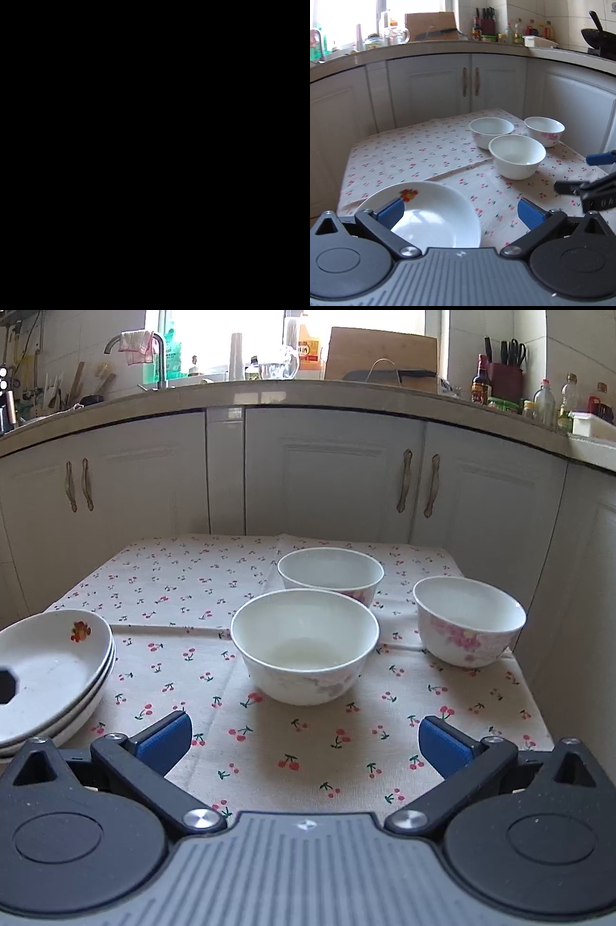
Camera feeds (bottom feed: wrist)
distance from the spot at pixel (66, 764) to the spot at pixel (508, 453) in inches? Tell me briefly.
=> Straight line: 33.6 inches.
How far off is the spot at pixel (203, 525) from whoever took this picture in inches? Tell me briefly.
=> Roughly 31.0 inches.
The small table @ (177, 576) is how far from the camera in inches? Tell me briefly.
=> Roughly 17.9 inches.
